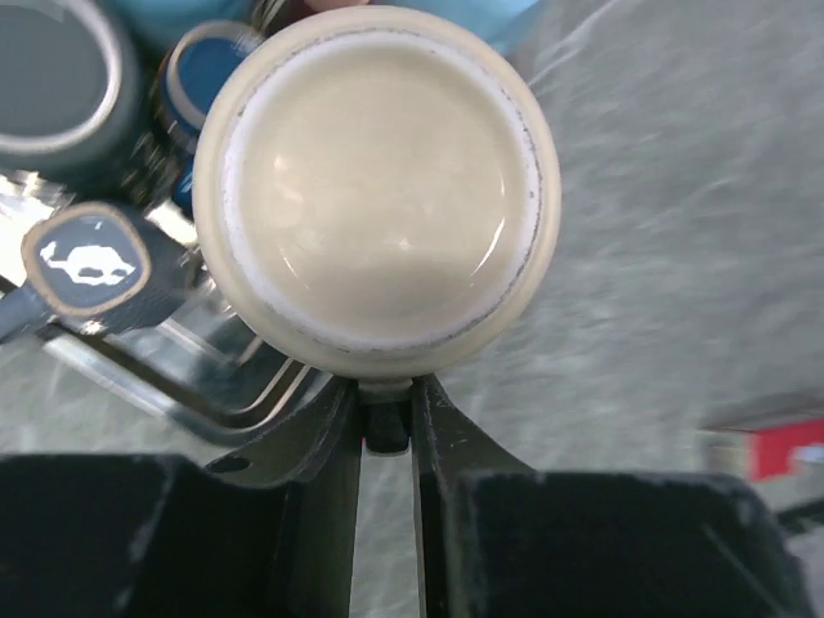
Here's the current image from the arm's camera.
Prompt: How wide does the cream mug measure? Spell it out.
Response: Seventy-six millimetres.

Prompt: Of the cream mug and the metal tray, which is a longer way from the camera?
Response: The metal tray.

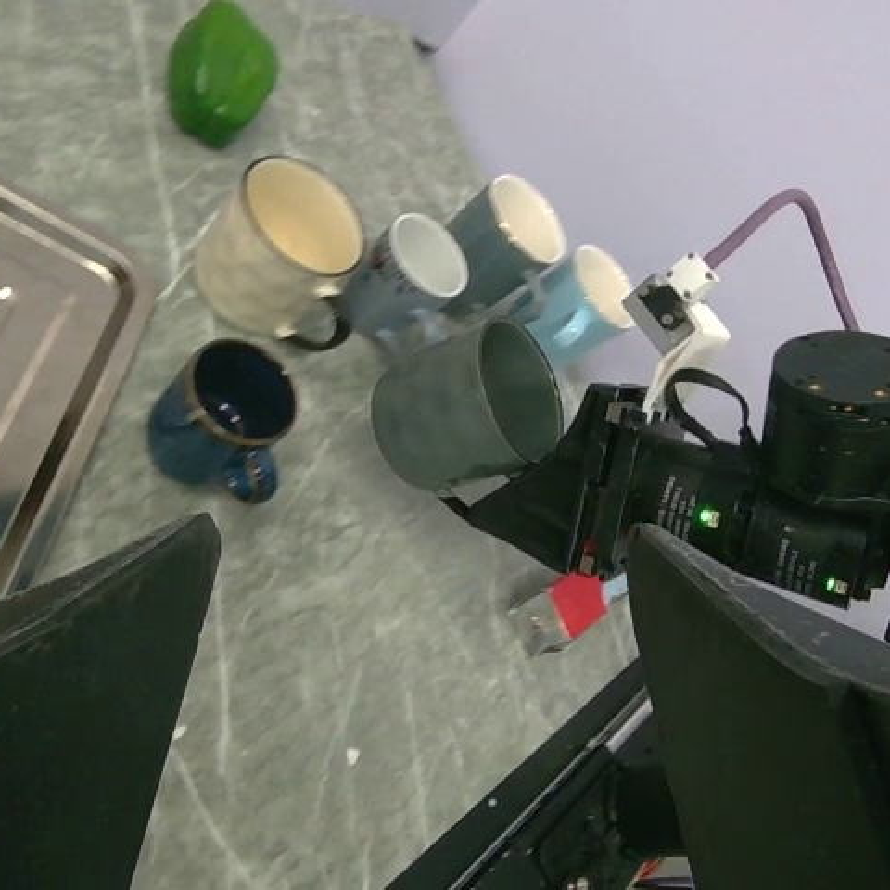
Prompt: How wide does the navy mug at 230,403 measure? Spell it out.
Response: Seventy millimetres.

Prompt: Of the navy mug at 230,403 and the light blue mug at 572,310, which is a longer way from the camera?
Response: The light blue mug.

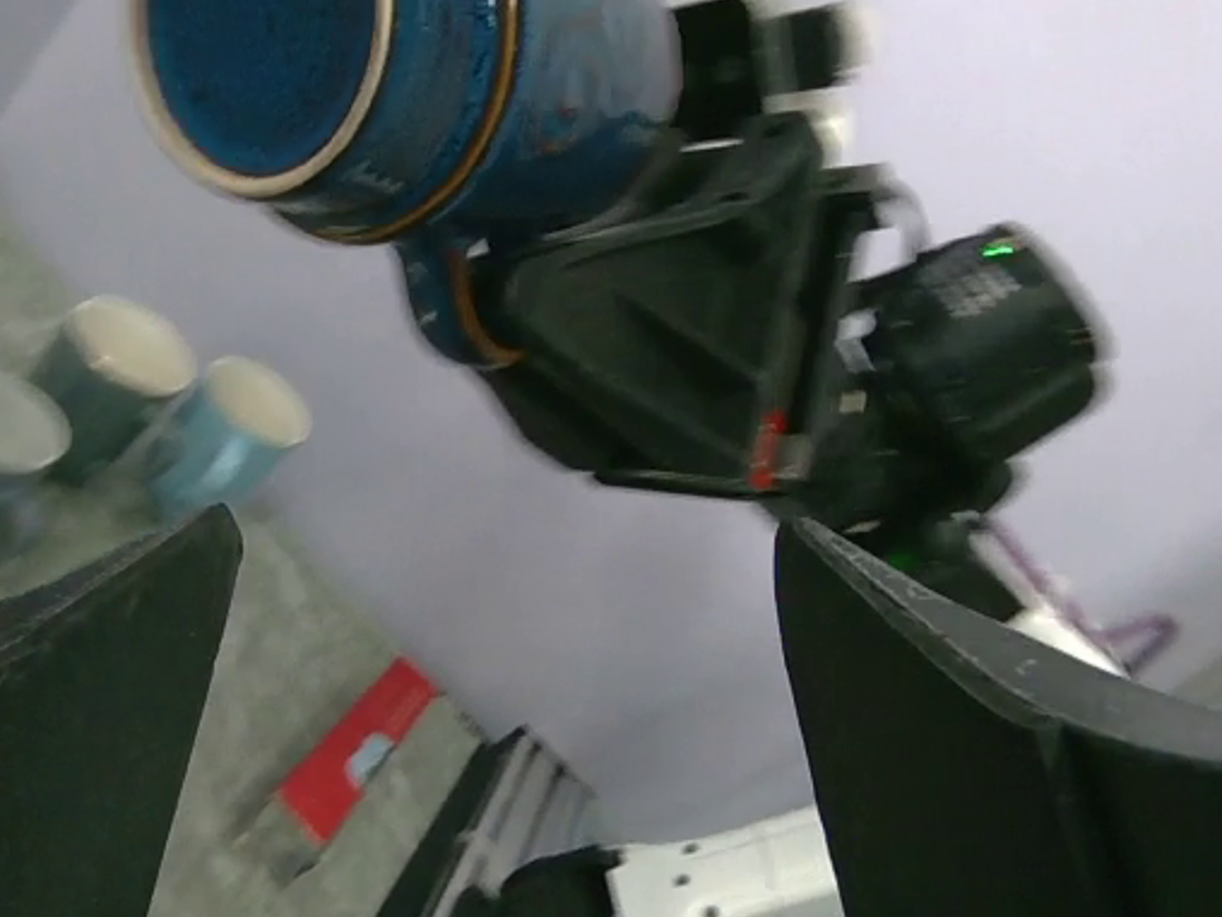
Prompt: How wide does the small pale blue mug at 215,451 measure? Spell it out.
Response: Seventy-eight millimetres.

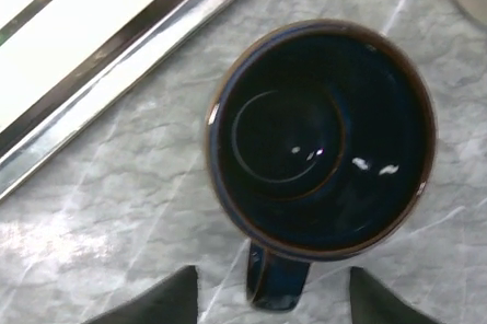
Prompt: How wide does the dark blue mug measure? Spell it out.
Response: Sixty-three millimetres.

